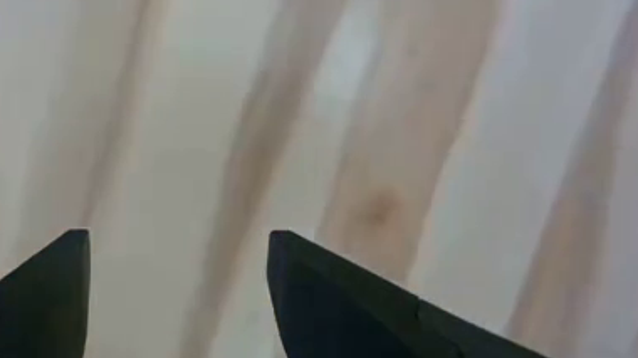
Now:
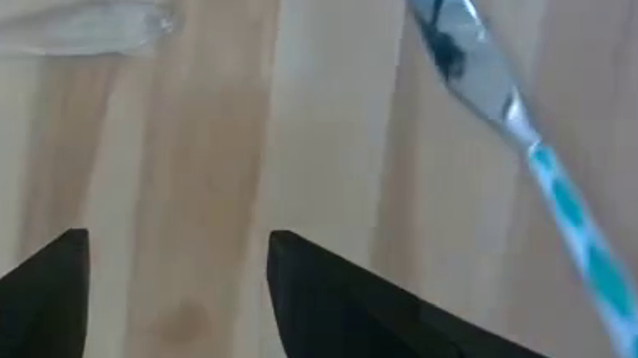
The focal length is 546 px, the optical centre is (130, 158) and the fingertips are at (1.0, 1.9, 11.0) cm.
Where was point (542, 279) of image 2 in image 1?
out of view
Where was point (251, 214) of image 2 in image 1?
[461, 119]
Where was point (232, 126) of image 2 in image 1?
[460, 38]
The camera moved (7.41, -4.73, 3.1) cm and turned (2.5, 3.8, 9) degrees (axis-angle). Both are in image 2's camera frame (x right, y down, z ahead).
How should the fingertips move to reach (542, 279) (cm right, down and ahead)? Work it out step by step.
Match in image 1: out of view, so can't triangulate
Estimated depth ≈ 19.5 cm
Right of the camera ≈ 14.9 cm
Down from the camera ≈ 4.4 cm
From the fingertips = (right, down, depth) - fingertips = (14.9, 4.4, 19.5) - (1.0, 1.9, 11.0) = (13.9, 2.5, 8.5) cm
Would the fingertips close on that exact spot? no
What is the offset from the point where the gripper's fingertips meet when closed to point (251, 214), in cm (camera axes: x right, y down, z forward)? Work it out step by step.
Match in image 1: (461, 119)
Lens distortion: small
Without the rotation = (461, 119) rotated by (-2.5, -3.8, -9) degrees = (404, 97)
Disparity in x = 404 - 251 = 153 px
Pixels from centre = 404 - 130 = 274 px
Depth = (focal length * move right - pixels from centre * move ahead) / disparity = (546 * 7.41 - 274 * 3.1) / 153 = (4045.86 - 849.4) / 153 = 3196.46 / 153 = 20.9 cm
Right of the camera = (x - centre x) * depth / focal length = (251 - 130) * 20.9 / 546 = 4.6 cm
Down from the camera = (y - centre y) * depth / focal length = (214 - 158) * 20.9 / 546 = 2.1 cm
From the fingertips = (right, down, depth) - fingertips = (4.6, 2.1, 20.9) - (1.0, 1.9, 11.0) = (3.6, 0.2, 9.9) cm
Would the fingertips close on that exact spot? no
